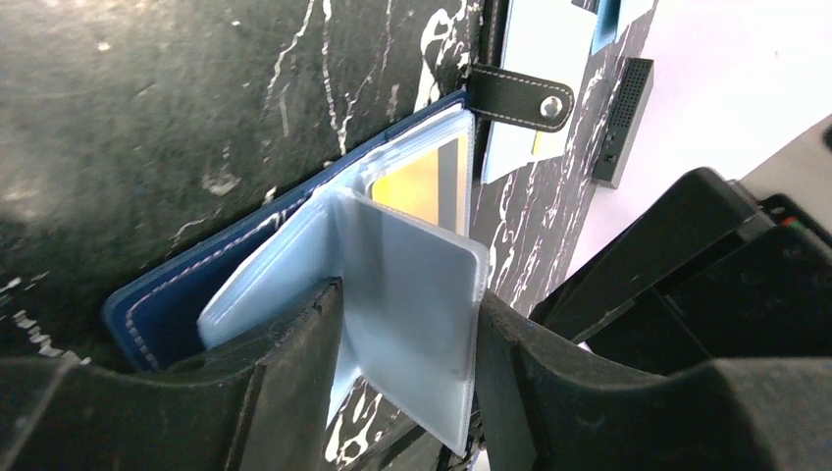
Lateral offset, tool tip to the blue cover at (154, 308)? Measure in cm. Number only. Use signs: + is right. -5.6
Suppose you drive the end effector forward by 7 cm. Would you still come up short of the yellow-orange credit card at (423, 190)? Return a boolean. false
